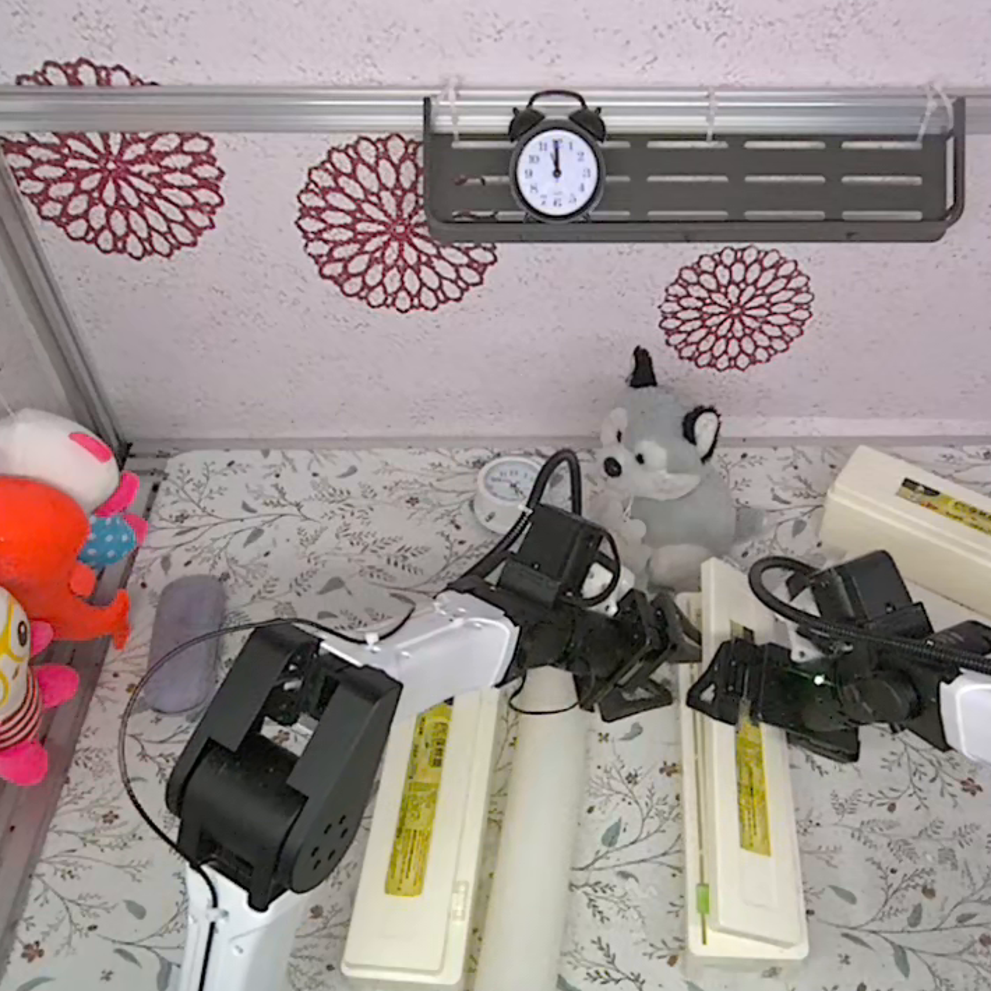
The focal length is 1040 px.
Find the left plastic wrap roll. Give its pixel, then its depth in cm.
(531, 868), 87.3 cm
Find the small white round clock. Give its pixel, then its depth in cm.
(505, 482), 115.7 cm
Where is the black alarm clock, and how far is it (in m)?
(557, 168), 0.917 m
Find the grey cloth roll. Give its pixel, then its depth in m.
(189, 624), 1.040 m
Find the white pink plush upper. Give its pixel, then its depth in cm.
(57, 450), 96.1 cm
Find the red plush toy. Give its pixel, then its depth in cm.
(21, 536), 90.1 cm
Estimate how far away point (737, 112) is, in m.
0.942
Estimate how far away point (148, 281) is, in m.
1.104
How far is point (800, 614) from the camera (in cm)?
73.0
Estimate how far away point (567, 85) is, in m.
0.948
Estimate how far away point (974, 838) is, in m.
0.931
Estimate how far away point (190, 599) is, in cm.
106.9
